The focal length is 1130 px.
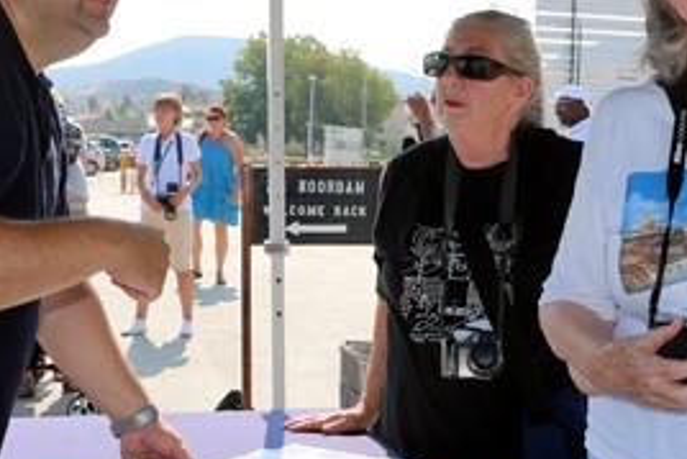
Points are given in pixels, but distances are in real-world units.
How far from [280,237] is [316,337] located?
4922 millimetres

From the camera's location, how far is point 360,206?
18.8 feet

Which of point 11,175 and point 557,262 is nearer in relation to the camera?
point 11,175

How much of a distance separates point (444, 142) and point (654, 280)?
1037 millimetres

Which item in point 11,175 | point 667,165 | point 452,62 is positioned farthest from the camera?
point 452,62

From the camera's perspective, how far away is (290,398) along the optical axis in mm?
7191

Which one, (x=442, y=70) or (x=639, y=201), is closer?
(x=639, y=201)

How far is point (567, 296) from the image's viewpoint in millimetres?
2166

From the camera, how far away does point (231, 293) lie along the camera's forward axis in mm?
12598

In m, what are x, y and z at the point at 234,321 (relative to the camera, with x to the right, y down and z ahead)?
(-0.99, 0.85, 10.47)

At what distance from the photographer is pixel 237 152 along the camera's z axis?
993cm

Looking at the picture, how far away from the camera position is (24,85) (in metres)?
1.77

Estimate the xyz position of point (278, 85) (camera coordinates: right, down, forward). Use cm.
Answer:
(-26, -59, 472)

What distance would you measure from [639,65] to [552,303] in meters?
0.56

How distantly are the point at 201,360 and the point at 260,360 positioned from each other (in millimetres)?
445

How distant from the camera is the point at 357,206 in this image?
5.72 m

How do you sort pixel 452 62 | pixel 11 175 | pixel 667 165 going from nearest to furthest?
pixel 11 175
pixel 667 165
pixel 452 62

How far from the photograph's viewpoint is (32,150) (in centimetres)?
181

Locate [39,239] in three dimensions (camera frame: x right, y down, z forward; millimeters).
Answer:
(-420, 15, 1605)

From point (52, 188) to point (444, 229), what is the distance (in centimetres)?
101

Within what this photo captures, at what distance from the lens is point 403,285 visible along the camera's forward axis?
270 cm

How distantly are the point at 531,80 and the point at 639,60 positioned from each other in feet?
1.61
